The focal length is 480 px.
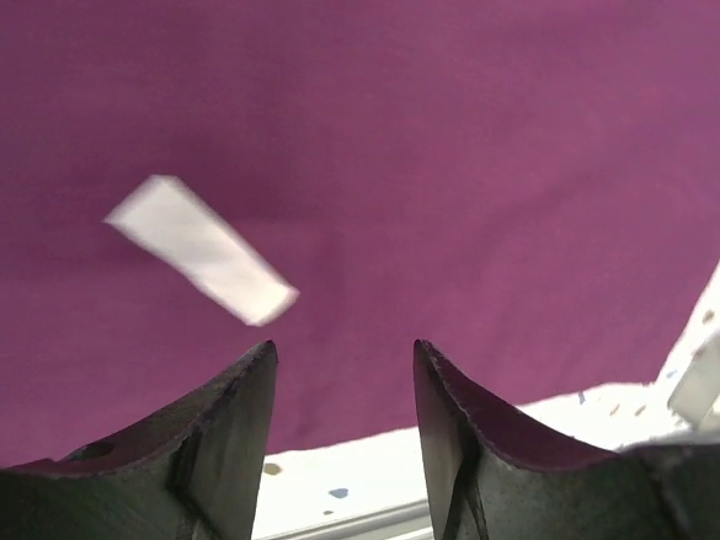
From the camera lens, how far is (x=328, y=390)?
0.778ft

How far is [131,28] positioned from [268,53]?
0.131ft

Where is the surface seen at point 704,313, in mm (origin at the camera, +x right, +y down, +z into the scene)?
(264, 33, 358)

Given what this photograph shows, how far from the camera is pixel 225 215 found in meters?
0.175

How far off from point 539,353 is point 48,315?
0.833 ft

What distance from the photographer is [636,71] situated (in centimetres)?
21.2

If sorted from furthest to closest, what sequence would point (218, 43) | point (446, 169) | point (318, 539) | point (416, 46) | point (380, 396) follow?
1. point (318, 539)
2. point (380, 396)
3. point (446, 169)
4. point (416, 46)
5. point (218, 43)

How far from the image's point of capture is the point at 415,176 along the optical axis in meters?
0.196

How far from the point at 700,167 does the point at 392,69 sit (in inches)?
8.09

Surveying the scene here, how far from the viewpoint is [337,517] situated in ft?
1.006

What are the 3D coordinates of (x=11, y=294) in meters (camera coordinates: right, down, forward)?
(-0.115, 0.008, 0.160)

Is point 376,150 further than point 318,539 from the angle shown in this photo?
No

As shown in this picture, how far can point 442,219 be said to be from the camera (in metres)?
0.213

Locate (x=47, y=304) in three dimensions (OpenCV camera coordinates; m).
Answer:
(-0.107, 0.012, 0.166)

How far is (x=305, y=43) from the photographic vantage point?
15.6 centimetres

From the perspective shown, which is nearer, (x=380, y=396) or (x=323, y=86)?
(x=323, y=86)

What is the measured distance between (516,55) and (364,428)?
195mm

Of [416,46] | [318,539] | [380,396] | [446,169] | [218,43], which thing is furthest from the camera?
[318,539]

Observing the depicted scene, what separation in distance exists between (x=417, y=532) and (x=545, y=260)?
23.0 cm

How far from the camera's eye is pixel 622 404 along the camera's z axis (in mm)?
381

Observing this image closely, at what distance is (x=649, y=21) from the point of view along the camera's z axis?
201 millimetres

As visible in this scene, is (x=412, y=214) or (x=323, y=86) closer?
(x=323, y=86)

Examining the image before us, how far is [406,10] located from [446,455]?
14.3 centimetres
